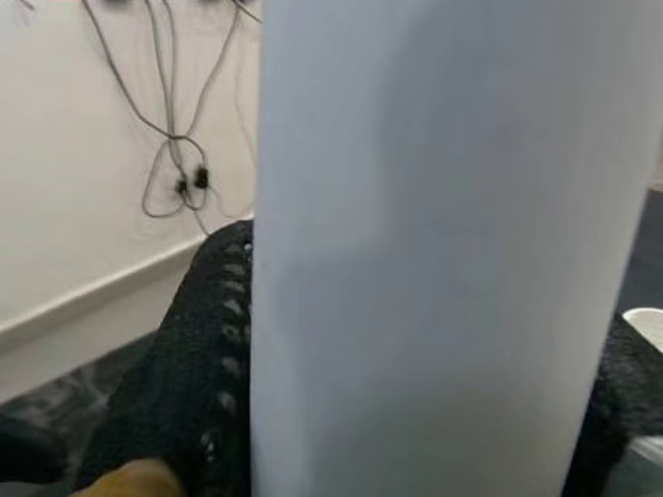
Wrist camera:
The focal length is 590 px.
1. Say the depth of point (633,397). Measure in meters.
0.065 m
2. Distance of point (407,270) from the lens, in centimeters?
5.9 cm
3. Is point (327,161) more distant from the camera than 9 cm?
No
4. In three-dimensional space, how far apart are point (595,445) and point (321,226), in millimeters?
36 mm
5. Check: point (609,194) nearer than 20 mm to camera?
No
